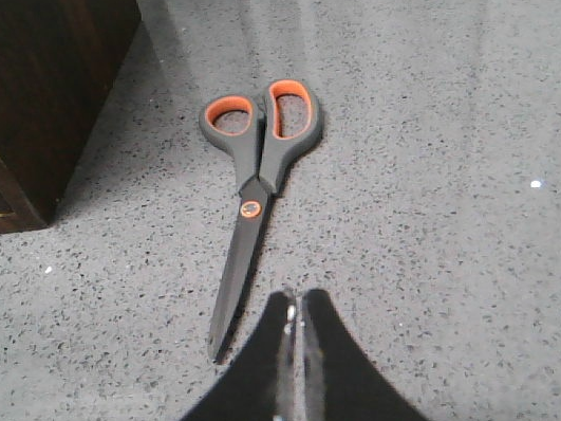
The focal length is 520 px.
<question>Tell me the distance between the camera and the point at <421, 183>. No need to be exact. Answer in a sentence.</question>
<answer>The point at <421, 183> has a depth from the camera of 11 inches.</answer>
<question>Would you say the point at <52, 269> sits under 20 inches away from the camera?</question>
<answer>yes</answer>
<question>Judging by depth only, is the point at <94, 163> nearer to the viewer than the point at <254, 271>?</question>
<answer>no</answer>
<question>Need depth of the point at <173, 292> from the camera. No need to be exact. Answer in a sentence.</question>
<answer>The z-distance from the camera to the point at <173, 292> is 10 inches.</answer>
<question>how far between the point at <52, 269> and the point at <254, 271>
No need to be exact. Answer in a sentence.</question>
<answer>distance from the point at <52, 269> to the point at <254, 271> is roughly 4 inches</answer>
